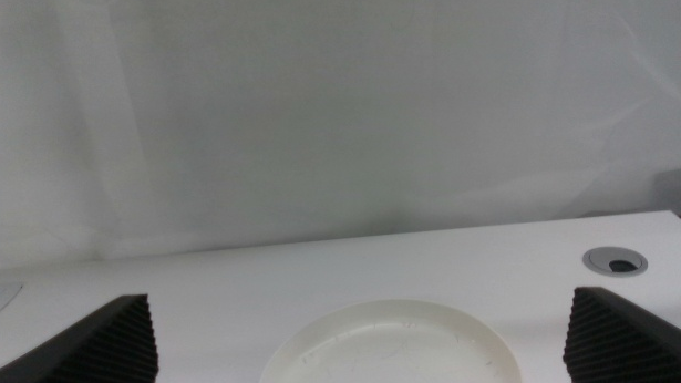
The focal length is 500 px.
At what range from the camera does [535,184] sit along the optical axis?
24.24 inches

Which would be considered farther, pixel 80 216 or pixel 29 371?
pixel 80 216

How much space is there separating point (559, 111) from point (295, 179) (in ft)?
1.045

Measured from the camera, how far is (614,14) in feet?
1.792

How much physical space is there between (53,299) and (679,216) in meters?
0.762

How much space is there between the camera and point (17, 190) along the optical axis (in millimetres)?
612

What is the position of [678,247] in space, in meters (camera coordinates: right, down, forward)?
(0.342, 0.057, 0.510)

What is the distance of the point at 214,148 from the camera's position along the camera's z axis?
1.921ft

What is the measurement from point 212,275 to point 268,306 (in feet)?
0.347

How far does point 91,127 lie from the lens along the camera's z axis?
22.69 inches

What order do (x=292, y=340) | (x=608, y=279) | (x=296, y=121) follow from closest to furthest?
(x=292, y=340) < (x=608, y=279) < (x=296, y=121)

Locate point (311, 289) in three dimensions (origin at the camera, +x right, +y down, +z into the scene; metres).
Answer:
(-0.030, 0.101, 0.511)

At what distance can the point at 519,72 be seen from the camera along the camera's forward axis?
56.4 cm

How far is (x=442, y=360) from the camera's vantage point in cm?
38.2

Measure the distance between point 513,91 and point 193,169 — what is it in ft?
1.252

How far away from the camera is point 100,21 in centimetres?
52.9

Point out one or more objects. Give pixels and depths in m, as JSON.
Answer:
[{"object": "cream-white bowl", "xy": [394, 349], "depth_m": 0.399}]

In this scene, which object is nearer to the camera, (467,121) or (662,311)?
(662,311)
